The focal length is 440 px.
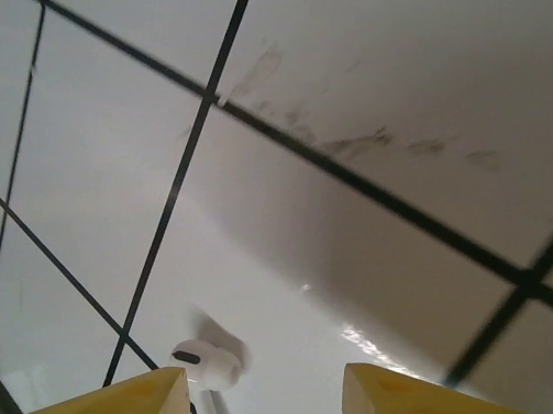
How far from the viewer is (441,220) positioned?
102 millimetres

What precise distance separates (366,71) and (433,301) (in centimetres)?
5.8

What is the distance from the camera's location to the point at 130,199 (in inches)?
6.27

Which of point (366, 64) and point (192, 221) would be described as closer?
point (366, 64)

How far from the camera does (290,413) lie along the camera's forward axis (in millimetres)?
128

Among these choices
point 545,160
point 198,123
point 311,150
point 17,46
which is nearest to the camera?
point 545,160

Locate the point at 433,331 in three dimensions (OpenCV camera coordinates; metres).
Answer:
(0.038, 0.030, 0.104)

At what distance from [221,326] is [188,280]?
0.064ft

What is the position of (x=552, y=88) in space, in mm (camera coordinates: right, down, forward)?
(54, -23, 89)

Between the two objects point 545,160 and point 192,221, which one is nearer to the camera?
point 545,160

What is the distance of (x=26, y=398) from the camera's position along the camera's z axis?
0.218 meters

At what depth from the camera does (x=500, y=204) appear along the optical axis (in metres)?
0.095

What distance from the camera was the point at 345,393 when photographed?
8.8 centimetres

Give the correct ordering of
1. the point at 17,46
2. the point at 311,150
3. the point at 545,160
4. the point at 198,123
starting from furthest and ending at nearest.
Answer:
the point at 17,46 → the point at 198,123 → the point at 311,150 → the point at 545,160

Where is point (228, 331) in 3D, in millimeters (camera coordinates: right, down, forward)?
(-16, 40, 139)

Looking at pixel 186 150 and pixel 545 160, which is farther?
pixel 186 150

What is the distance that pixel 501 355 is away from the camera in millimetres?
97

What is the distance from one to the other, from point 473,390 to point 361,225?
1.83 inches

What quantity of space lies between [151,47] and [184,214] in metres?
0.058

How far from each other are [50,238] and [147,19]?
108 millimetres

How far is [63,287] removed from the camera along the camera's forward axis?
189mm

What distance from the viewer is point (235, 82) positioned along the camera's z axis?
13.0 cm
